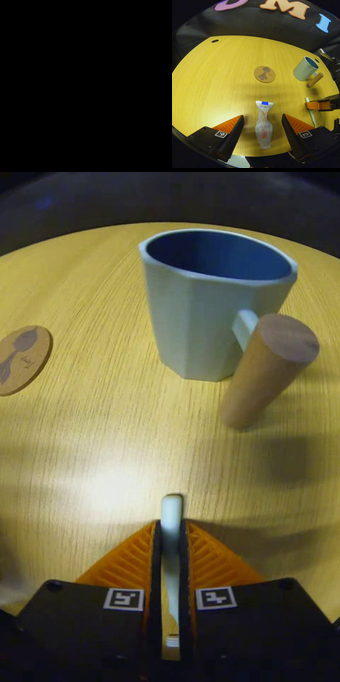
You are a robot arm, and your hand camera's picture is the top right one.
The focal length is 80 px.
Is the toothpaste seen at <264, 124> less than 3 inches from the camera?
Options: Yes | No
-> No
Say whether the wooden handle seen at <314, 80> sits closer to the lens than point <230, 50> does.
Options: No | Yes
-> Yes
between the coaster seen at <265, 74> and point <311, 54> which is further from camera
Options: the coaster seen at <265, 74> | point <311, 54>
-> point <311, 54>
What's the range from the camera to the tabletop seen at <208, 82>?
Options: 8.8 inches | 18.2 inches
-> 8.8 inches
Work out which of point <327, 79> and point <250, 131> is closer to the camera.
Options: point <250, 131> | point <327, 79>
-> point <250, 131>
